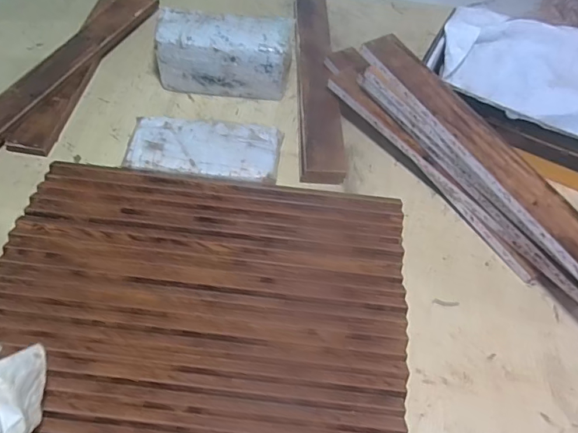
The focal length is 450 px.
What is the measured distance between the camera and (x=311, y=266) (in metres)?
0.527

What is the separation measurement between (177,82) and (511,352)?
0.619 metres

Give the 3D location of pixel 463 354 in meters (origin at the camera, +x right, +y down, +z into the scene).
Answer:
(0.207, 0.164, 0.551)

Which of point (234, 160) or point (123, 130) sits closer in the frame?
point (234, 160)

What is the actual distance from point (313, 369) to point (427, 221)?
0.996 ft

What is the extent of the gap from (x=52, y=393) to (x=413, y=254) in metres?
0.462

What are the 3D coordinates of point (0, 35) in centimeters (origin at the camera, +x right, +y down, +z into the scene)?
(-52.5, -32.9, 77.4)

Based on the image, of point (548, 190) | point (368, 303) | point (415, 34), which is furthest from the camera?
point (415, 34)

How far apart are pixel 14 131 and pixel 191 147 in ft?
0.928

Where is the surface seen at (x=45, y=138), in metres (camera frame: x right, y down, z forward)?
(-0.367, -0.117, 0.649)

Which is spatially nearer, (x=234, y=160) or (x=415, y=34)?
(x=234, y=160)

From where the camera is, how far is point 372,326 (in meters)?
0.494

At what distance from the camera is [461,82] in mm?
778

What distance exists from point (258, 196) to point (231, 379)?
235 mm

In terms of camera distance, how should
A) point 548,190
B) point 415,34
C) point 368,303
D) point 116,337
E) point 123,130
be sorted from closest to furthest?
point 116,337 → point 368,303 → point 548,190 → point 123,130 → point 415,34

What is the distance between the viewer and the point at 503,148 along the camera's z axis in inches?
23.83

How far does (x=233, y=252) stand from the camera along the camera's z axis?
531 mm

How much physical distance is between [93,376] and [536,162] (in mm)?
702

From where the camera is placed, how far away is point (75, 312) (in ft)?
1.512

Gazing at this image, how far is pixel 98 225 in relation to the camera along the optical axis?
1.743ft

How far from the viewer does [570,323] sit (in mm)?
593

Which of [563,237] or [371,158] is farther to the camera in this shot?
[371,158]

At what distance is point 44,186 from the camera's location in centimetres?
55.0
